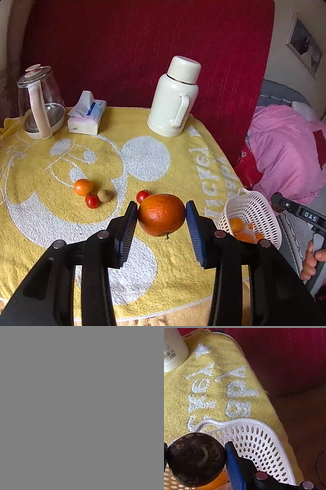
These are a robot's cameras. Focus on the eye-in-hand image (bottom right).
the basket at (262, 441) distance from the spot at (285, 462) - 2 inches
additional distance the spot at (315, 388) beyond the basket at (262, 441) - 38 inches
depth difference (the spot at (302, 410) farther than the spot at (222, 346)) - 26 inches
depth at the spot at (285, 462) - 7 inches
direct distance the spot at (210, 488)–the spot at (302, 410) - 40 inches
real distance the spot at (315, 388) to the spot at (244, 382) - 41 inches
